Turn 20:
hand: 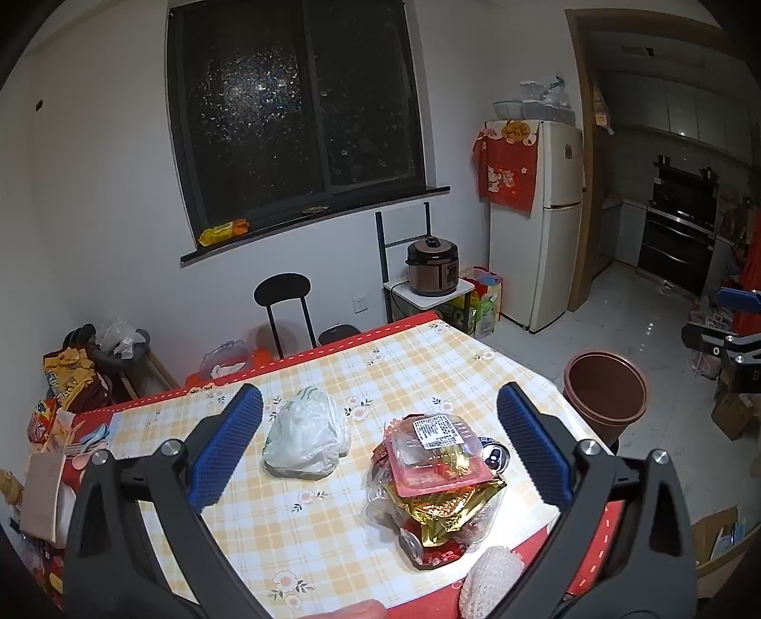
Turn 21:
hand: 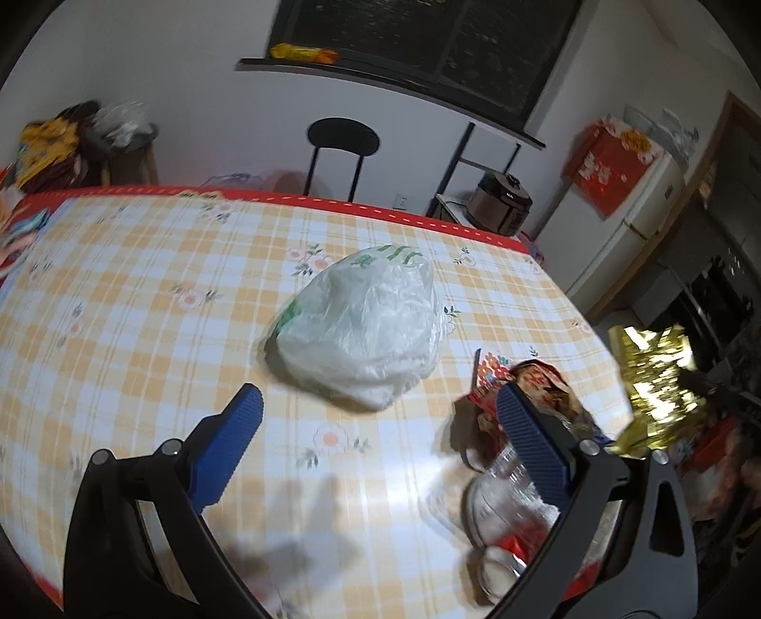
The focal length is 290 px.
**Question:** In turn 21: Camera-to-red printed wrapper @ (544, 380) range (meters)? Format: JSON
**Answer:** {"answer_m": 0.28}

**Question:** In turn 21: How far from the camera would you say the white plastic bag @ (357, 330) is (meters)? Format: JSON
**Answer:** {"answer_m": 0.24}

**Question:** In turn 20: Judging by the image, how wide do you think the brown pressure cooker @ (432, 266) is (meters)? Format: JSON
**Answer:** {"answer_m": 0.26}

